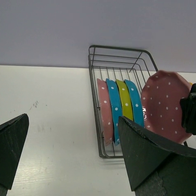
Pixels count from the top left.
Along the approach vector, what's the offset from the TCP to the yellow-green plate seen at (125, 101)? Tell me briefly. 16.8 cm.
The gripper needs to line up with the yellow-green plate seen at (125, 101); what side-to-side move does that take? Tell me briefly. 11.9 cm to the right.
How close are the fingertips to the pink plate seen at (103, 110), distance-wise? Tell me briefly. My estimate: 24.1 cm.
Relative to my fingertips, how far to the side is the teal plate seen at (114, 107)? Tell me briefly. From here, 8.9 cm to the right.
